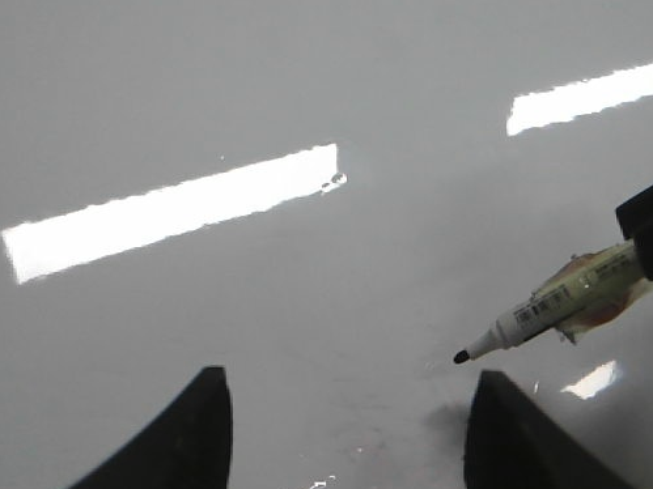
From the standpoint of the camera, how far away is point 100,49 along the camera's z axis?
1.047 feet

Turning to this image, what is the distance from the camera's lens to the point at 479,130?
1.262ft

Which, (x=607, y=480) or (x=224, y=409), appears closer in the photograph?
(x=607, y=480)

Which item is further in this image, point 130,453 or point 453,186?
point 453,186

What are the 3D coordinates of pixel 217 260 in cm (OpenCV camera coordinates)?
(-4.8, 0.7, 28.9)

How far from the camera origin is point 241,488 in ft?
0.821

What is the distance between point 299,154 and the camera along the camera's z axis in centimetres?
33.1

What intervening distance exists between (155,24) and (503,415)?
302 millimetres

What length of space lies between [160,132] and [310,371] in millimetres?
133

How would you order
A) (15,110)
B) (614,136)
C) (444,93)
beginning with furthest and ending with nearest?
(614,136) > (444,93) > (15,110)

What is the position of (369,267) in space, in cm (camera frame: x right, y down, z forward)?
(2.1, 1.1, 31.3)

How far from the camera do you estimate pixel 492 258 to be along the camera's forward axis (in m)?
0.342

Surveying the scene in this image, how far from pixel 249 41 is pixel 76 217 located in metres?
0.141

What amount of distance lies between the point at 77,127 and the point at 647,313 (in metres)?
0.314

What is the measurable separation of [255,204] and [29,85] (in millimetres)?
114

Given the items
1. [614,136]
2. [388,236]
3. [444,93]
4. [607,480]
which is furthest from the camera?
[614,136]

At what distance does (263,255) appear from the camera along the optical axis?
0.297 m

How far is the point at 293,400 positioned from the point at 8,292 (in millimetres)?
119

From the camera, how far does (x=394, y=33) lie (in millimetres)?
398

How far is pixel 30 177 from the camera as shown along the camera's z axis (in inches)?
10.99

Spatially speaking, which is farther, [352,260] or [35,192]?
[352,260]

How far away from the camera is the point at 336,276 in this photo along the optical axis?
30.5 cm

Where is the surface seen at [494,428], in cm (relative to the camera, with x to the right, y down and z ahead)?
(2.6, 2.8, 9.9)
